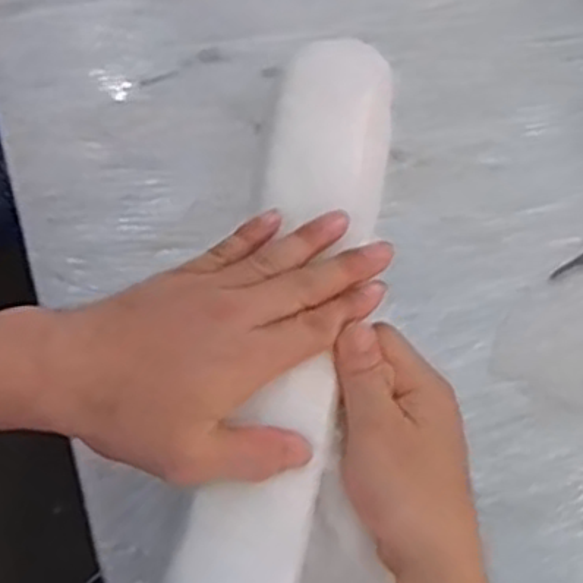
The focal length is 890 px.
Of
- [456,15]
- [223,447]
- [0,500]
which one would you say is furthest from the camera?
[0,500]

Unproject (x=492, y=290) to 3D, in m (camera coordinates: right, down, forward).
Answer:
(0.225, -0.001, 0.987)

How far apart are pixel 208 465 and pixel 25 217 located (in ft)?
2.307

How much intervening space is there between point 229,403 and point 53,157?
2.405 ft

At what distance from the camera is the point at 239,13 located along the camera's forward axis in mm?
1172

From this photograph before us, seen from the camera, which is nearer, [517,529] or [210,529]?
[210,529]

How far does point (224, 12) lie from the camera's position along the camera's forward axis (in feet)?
3.866

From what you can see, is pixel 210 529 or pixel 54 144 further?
pixel 54 144

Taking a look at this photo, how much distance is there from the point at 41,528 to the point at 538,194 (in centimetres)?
95.8

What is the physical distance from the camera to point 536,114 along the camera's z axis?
3.712 ft

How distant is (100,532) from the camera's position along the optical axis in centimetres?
87.5

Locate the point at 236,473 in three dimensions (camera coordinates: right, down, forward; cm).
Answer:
(-2.6, 8.8, 42.8)

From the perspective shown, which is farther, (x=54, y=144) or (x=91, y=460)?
(x=54, y=144)

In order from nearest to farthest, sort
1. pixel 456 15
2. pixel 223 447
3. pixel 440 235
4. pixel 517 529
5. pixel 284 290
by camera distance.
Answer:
pixel 223 447
pixel 284 290
pixel 517 529
pixel 440 235
pixel 456 15

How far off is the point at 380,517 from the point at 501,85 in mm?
835

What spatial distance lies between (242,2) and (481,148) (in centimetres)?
37.3

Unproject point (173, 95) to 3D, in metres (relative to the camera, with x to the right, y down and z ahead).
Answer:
(-0.149, -0.248, 1.133)

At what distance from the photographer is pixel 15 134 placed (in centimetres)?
110.0

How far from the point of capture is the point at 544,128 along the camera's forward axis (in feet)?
3.679

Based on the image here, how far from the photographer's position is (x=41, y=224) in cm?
105.0

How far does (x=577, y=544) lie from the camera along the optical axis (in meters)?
0.871

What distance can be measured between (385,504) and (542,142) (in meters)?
0.782

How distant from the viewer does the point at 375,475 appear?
440mm
